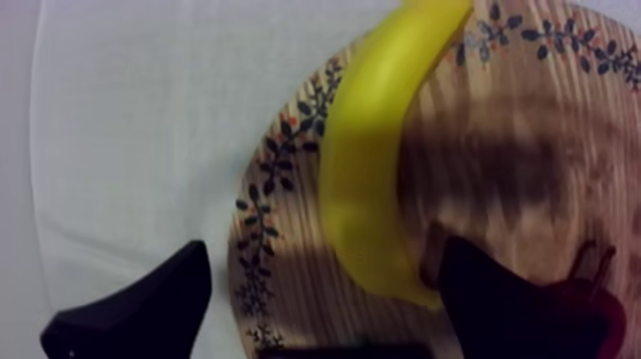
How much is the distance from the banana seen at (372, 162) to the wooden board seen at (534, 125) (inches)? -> Roughly 3.5 inches.
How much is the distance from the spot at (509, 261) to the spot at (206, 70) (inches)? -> Roughly 8.5 inches.
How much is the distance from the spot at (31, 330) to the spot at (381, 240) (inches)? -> Roughly 15.8 inches.
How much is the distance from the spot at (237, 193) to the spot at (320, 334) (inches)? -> Roughly 4.0 inches.
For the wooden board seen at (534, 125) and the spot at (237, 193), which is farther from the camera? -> The spot at (237, 193).
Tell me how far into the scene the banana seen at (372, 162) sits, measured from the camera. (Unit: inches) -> Roughly 6.3 inches.
